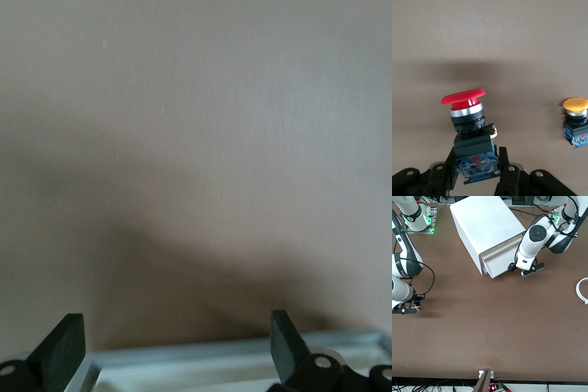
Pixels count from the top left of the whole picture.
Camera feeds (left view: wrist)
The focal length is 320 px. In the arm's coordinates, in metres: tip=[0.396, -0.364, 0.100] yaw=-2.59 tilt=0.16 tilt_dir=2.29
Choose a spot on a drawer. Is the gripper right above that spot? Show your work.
Drawer: at (245, 359)
Where the gripper would land: (183, 242)
Error right in the image ≈ 0.050 m
Error up in the image ≈ -0.096 m
Image right, in the arm's axes = (cos(yaw), sin(yaw)) = (cos(-2.59), sin(-2.59)) = (-0.852, -0.524)
Image up, in the arm's axes = (-sin(yaw), cos(yaw)) = (0.524, -0.852)
Move = error right · image right + error up · image up = 0.050 · (-0.852, -0.524) + (-0.096) · (0.524, -0.852) = (-0.093, 0.056) m
New position = tip + move = (0.396, -0.364) + (-0.093, 0.056) = (0.303, -0.308) m
Length of the move = √((-0.093)² + 0.056²) = 0.109 m
Lined up (within 0.02 m)? 0.109 ≥ 0.02, so no
